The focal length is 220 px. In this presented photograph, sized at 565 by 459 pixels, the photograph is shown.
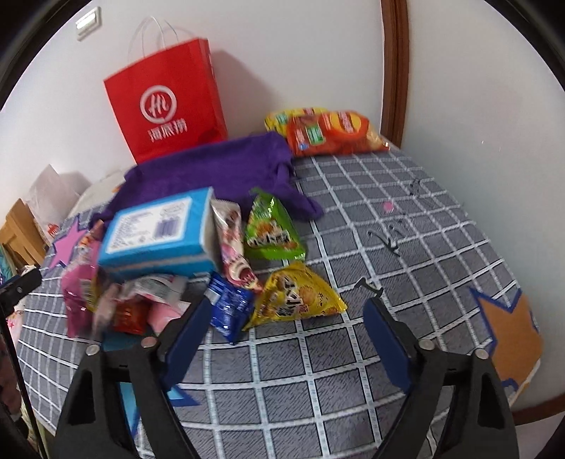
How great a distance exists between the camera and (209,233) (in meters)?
0.213

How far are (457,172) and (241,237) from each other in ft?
1.605

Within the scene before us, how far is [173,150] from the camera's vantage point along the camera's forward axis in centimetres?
41.0

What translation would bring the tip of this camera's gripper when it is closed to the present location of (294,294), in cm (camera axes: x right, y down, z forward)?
(0.5, 0.4, 3.1)

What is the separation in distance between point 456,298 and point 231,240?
0.826 feet

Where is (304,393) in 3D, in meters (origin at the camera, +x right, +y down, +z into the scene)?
(0.014, 0.122, 0.142)

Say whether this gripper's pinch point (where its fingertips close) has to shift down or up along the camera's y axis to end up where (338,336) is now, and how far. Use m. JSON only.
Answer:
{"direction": "down", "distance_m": 0.046}

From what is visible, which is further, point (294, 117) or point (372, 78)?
point (372, 78)

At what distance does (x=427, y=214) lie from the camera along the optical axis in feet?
0.863

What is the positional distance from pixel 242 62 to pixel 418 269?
554mm

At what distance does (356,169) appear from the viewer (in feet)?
1.142

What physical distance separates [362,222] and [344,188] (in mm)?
75

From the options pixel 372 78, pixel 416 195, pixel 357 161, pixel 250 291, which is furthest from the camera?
pixel 372 78

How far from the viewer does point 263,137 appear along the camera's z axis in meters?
0.392

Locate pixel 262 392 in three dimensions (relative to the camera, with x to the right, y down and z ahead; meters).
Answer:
(-0.019, 0.123, 0.144)

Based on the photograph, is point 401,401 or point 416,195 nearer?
point 401,401

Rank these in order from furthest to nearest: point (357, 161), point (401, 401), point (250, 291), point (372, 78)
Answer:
point (372, 78) → point (357, 161) → point (250, 291) → point (401, 401)

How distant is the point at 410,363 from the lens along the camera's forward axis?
0.194 ft

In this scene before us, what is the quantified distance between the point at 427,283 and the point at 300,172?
255 mm

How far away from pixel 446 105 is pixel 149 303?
2.131 feet

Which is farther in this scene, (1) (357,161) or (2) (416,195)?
(1) (357,161)

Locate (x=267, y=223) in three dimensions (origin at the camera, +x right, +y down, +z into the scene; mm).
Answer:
(-19, -17, 210)

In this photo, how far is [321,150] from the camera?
0.365m

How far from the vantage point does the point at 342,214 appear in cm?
27.3

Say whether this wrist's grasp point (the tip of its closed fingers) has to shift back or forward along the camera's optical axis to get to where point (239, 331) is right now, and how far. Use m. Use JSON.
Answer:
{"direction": "forward", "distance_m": 0.050}

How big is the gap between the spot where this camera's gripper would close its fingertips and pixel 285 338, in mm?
67

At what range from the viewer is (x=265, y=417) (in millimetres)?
130
